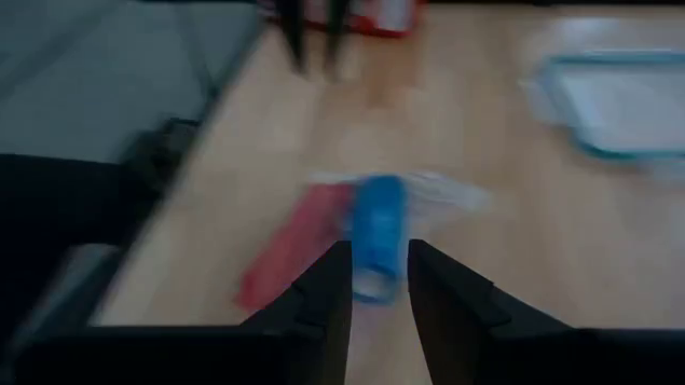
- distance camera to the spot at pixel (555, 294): 26.0 centimeters.
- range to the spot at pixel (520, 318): 6.0 centimeters.
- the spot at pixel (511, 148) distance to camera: 35.8 centimeters.
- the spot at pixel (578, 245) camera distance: 28.4 centimeters.
